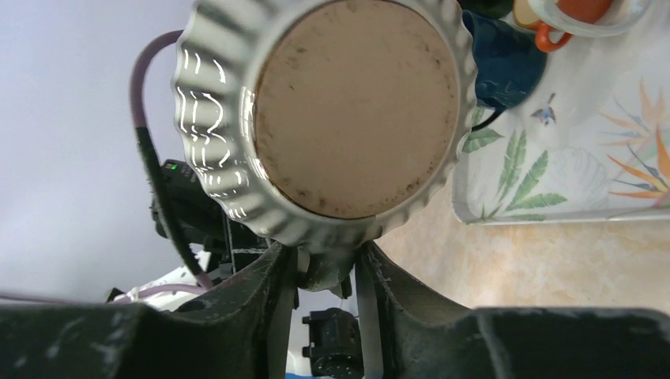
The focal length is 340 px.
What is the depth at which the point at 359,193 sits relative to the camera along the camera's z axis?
101 mm

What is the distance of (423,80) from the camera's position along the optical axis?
0.308 feet

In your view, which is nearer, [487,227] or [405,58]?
[405,58]

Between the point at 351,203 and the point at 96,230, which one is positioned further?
the point at 96,230

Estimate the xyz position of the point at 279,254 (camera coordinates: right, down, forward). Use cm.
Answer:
(-1.9, 2.1, 11.4)

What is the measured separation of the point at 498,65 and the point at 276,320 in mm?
321

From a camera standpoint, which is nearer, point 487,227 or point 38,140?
point 487,227

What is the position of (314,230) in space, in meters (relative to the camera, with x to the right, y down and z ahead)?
(-0.007, 0.012, 0.107)

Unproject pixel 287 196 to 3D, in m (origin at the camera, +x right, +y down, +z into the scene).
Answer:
(-0.014, 0.001, 0.099)

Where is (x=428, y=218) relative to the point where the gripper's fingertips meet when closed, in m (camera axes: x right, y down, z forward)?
(0.146, 0.020, 0.370)

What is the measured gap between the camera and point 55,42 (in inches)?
22.32

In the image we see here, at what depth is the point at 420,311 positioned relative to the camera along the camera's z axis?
0.226 ft

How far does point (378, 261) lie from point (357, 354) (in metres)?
0.40

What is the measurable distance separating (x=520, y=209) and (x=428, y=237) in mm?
181

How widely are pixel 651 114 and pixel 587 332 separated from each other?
294mm

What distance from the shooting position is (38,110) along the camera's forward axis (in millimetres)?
593

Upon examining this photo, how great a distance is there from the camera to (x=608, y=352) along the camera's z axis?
1.24 inches

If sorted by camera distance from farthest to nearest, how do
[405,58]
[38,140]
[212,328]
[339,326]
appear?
[38,140], [339,326], [405,58], [212,328]

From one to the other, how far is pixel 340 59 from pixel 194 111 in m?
0.04

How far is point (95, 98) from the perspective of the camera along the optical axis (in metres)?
0.60

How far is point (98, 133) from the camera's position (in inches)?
24.44

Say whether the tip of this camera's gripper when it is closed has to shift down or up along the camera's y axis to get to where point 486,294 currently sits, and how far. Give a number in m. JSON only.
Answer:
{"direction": "down", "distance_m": 0.093}

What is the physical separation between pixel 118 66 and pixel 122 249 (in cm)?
35.6

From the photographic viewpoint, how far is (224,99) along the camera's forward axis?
90 millimetres

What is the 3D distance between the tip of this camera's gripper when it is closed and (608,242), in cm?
23.8

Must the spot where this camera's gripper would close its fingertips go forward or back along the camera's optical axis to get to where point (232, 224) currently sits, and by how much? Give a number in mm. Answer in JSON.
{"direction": "forward", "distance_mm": 62}

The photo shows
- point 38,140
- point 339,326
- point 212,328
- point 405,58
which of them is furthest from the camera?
point 38,140
